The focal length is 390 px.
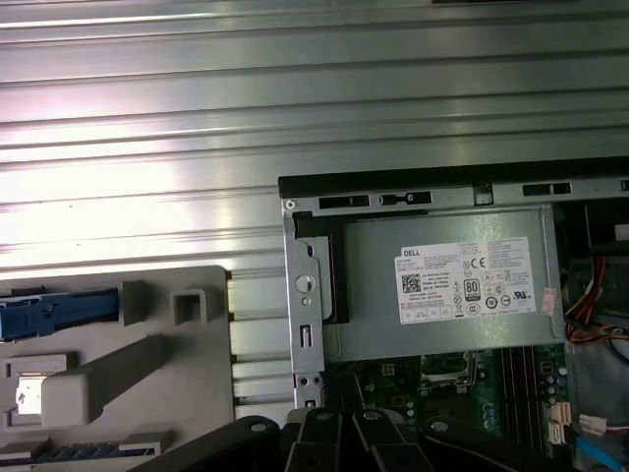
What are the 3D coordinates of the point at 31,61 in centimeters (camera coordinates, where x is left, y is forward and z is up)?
(27.8, 37.8, 17.7)

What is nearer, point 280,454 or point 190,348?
point 280,454

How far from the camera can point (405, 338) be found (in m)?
0.214

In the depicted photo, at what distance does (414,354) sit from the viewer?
8.43 inches

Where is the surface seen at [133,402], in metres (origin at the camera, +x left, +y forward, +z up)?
(0.168, 0.356, -0.149)

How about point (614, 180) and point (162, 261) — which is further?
point (162, 261)

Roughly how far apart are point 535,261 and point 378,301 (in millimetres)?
92

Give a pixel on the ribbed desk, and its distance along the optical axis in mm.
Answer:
(148, 210), 373 mm

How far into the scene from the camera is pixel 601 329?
34.0 cm

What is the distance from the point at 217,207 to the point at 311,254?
19.9 cm

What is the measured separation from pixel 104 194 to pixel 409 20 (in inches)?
13.72

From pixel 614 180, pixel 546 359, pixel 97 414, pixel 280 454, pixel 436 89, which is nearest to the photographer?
pixel 280 454

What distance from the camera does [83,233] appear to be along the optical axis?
37.0 cm

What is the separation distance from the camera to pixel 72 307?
265mm

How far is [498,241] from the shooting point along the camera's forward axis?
0.218 m

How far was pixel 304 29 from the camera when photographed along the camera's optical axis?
1.269 feet

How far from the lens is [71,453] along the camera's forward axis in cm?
33.5

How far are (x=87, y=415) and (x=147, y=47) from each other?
0.335 m
